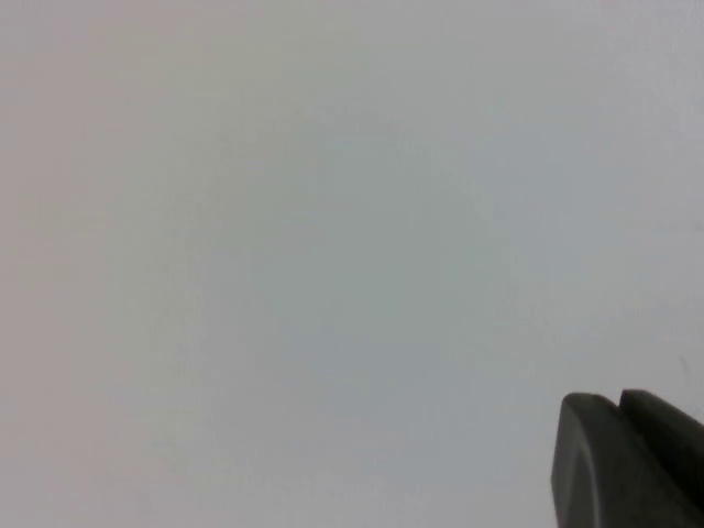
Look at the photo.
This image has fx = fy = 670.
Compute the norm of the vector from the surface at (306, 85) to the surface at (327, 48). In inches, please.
1.3 in
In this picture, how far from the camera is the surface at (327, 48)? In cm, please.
54.6 cm
